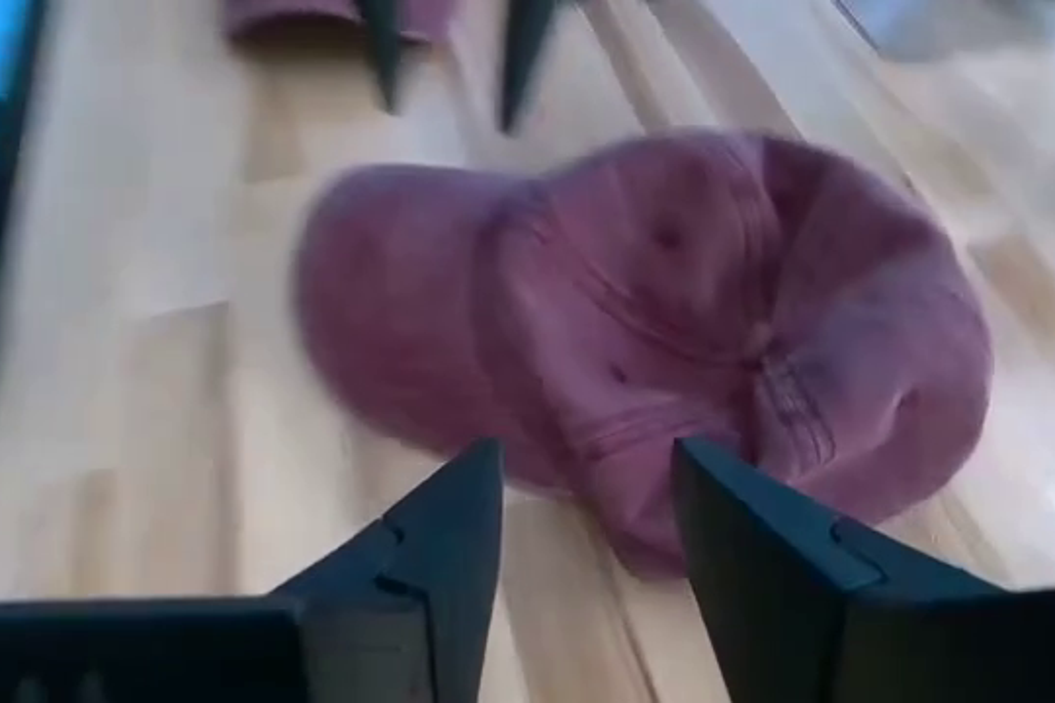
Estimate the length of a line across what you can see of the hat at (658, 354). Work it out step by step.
Actual size ≈ 23.7 cm
Opposite edges: (334, 391), (980, 319)
Apparent size = √((980 − 334)² + (391 − 319)²) = 650 px
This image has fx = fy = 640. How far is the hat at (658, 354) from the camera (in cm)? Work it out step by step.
Distance = focal length × actual size / apparent size = 640 × 23.7 / 650 = 23.3 cm
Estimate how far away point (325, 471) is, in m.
0.245
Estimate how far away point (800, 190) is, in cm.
24.5
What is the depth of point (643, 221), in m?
0.248
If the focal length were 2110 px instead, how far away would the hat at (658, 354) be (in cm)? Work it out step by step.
Distance = focal length × actual size / apparent size = 2110 × 23.7 / 650 = 76.9 cm
